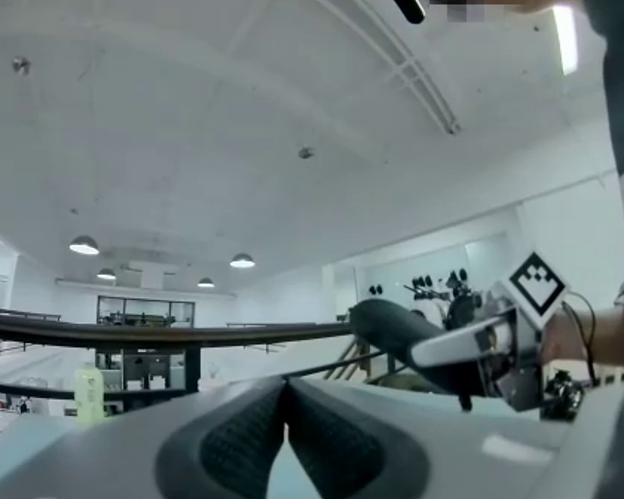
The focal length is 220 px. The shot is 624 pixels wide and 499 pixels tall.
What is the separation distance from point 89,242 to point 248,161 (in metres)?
3.047

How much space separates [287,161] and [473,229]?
3.707m

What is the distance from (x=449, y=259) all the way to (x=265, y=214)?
422.5 cm

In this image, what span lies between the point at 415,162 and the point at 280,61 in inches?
95.71

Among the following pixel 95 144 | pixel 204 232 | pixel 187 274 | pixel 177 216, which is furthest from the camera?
pixel 187 274

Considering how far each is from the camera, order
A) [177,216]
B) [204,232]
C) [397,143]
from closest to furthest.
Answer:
[397,143], [177,216], [204,232]

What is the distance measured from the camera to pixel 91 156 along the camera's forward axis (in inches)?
92.84

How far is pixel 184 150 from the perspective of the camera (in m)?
2.962

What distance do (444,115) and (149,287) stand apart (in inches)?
293.37

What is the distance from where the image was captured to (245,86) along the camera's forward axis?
2.260m

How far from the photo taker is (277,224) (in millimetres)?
5560

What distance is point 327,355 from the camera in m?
3.150

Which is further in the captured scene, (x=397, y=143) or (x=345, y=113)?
(x=397, y=143)

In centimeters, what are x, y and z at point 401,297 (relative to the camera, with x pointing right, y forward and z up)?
(216.8, 519.7, -112.7)

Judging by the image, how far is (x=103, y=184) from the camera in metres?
2.956

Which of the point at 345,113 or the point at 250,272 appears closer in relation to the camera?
the point at 345,113

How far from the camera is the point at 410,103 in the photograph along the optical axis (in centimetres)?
269.9

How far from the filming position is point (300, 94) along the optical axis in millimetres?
2510

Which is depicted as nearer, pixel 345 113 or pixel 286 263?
pixel 345 113

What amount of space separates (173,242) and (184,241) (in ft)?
1.177

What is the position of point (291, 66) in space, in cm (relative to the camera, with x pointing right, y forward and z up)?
(-16.3, 213.8, 205.2)

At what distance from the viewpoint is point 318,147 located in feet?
11.250

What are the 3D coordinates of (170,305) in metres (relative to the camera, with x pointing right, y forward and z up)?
(-4.089, 5.569, -1.592)
